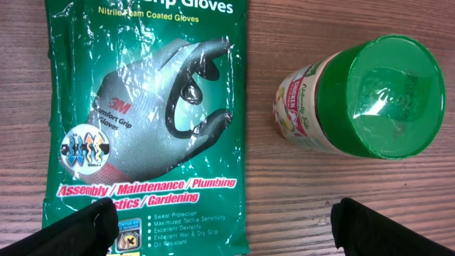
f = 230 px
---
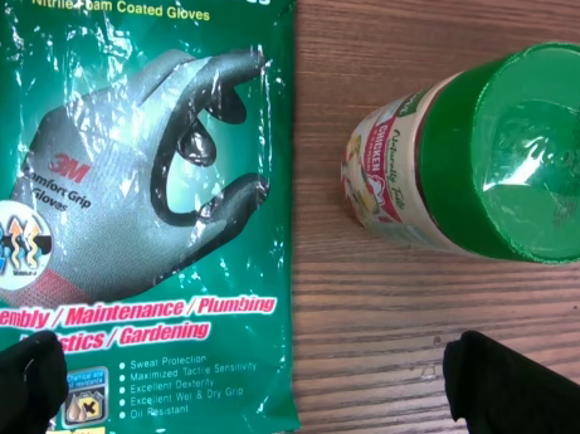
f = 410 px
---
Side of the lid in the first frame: right.
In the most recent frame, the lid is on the right.
